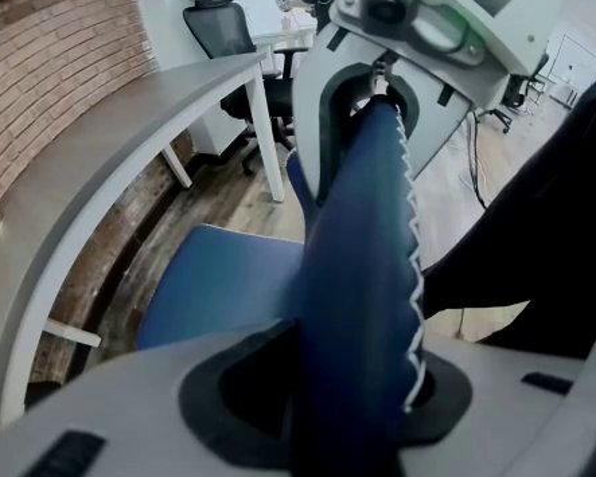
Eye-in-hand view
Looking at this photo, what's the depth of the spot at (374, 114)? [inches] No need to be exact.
roughly 4 inches
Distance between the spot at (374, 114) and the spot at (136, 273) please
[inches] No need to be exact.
roughly 52 inches
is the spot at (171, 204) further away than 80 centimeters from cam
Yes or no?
yes
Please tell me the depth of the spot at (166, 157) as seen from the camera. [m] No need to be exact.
roughly 1.07 meters
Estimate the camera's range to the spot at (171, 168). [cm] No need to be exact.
roughly 115 centimeters
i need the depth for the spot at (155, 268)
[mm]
roughly 989 millimeters
